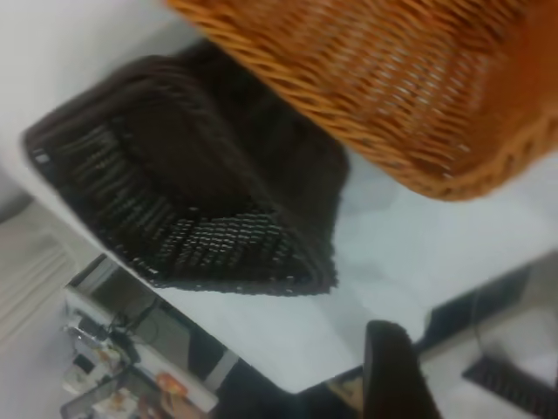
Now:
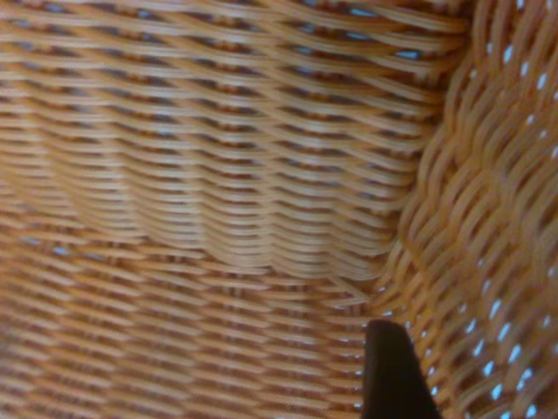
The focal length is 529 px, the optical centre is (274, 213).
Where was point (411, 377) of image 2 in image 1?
on the gripper
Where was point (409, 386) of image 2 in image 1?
on the gripper
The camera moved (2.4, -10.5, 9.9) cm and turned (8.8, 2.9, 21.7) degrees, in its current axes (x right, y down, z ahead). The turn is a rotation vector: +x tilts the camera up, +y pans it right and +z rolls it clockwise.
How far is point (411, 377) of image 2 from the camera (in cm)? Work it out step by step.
Same point in image 1: it moves with the camera, so can't triangulate
Estimated depth: about 9.5 cm
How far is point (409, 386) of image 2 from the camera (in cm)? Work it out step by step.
Same point in image 1: it moves with the camera, so can't triangulate
Estimated depth: about 9.2 cm
